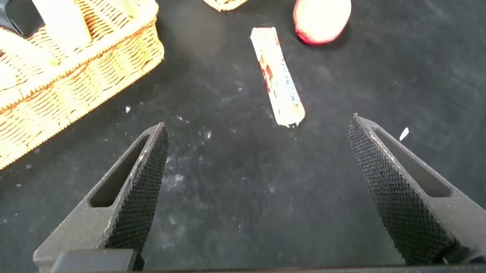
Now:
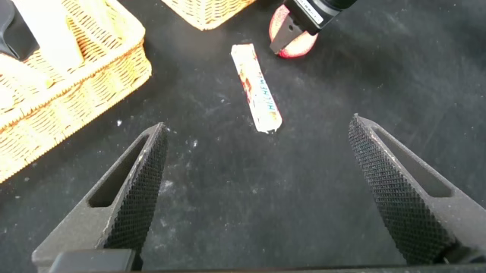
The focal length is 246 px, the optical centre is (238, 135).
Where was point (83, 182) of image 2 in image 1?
[87, 172]
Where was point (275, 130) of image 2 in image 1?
[297, 123]
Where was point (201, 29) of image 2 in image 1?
[219, 10]
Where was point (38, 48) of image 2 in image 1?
[43, 24]
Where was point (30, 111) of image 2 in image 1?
[30, 92]
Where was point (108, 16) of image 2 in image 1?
out of view
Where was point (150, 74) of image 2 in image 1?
[163, 57]
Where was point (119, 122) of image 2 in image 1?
[128, 108]
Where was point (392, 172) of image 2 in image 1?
on the gripper
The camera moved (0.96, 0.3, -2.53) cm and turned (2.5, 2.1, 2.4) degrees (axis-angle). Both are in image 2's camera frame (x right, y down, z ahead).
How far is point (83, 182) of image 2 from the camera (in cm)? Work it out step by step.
Same point in image 1: (87, 172)
Lens distortion: small
Corrected for the turn = (87, 172) rotated by (-2.5, -2.1, -2.4) degrees = (75, 191)
Parallax in y = 191 − 182 = 9 px, too small to triangulate
Depth by eye ≈ 25.1 cm
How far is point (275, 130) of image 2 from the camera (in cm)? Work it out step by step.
Same point in image 1: (297, 123)
Lens distortion: small
Corrected for the turn = (297, 123) rotated by (-2.5, -2.1, -2.4) degrees = (287, 132)
Parallax in x = 287 − 275 = 12 px
Pixels from centre = 287 − 238 = 49 px
Depth = (focal length × move right − pixels from centre × move ahead) / parallax = (246 × 0.96 − 49 × (-2.53)) / 12 = (236.16 − (-123.97)) / 12 = 360.13 / 12 = 30.0 cm
